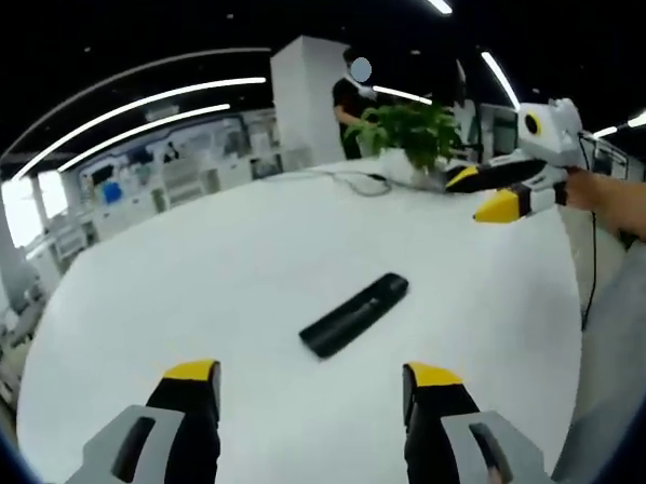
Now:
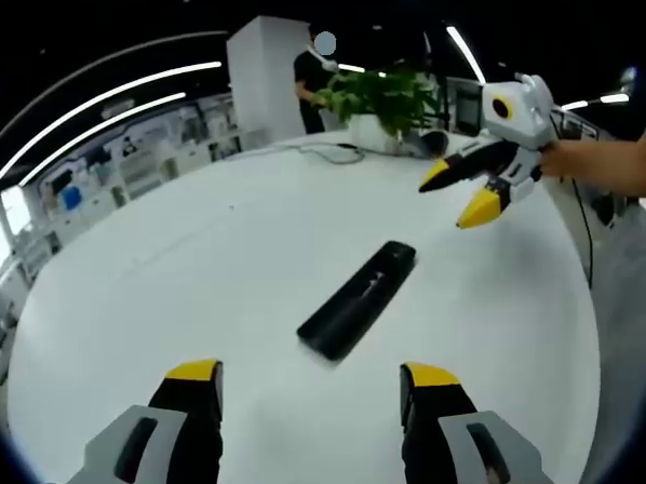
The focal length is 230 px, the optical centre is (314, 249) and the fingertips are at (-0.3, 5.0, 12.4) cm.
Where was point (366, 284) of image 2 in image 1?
[360, 306]
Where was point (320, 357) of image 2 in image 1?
[315, 355]
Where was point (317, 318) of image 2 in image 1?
[317, 325]
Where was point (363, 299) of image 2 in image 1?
[355, 316]
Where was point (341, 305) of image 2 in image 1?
[339, 318]
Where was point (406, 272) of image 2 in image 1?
[398, 299]
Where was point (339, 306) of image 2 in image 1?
[336, 319]
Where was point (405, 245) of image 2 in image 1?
[402, 278]
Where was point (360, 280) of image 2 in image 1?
[357, 301]
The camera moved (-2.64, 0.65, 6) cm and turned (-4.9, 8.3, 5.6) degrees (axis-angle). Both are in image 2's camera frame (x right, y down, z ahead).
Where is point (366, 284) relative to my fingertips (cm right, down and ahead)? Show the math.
Match in image 1: (360, 306)
Lens distortion: small
Without the rotation = (360, 306) rotated by (4.9, -8.3, -5.6) degrees = (330, 282)
Shift in x = 330 - 366 = -36 px
Pixels from centre = 330 - 314 = 16 px
Depth = (focal length × move right - pixels from centre × move ahead) / shift = (230 × (-2.64) - 16 × 6) / (-36) = (-607.2 - 96) / (-36) = -703.2 / (-36) = 19.5 cm
Right of the camera = (x - centre x) × depth / focal length = (366 - 314) × 19.5 / 230 = 4.4 cm
Down from the camera = (y - centre y) × depth / focal length = (284 - 249) × 19.5 / 230 = 3.0 cm
From the fingertips = (right, down, depth) - fingertips = (4.4, 3.0, 19.5) - (-0.3, 5.0, 12.4) = (4.7, -2.0, 7.1) cm
Between the fingers? no
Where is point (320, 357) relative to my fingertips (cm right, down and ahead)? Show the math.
Match in image 1: (315, 355)
Lens distortion: small
Without the rotation = (315, 355) rotated by (4.9, -8.3, -5.6) degrees = (291, 334)
Shift in x = 291 - 320 = -29 px
Pixels from centre = 291 - 314 = -23 px
Depth = (focal length × move right - pixels from centre × move ahead) / shift = (230 × (-2.64) - (-23) × 6) / (-29) = (-607.2 - (-138)) / (-29) = -469.2 / (-29) = 16.2 cm
Right of the camera ≈ 0.4 cm
Down from the camera ≈ 8.2 cm
From the fingertips = (right, down, depth) - fingertips = (0.4, 8.2, 16.2) - (-0.3, 5.0, 12.4) = (0.7, 3.2, 3.8) cm
Between the fingers? no
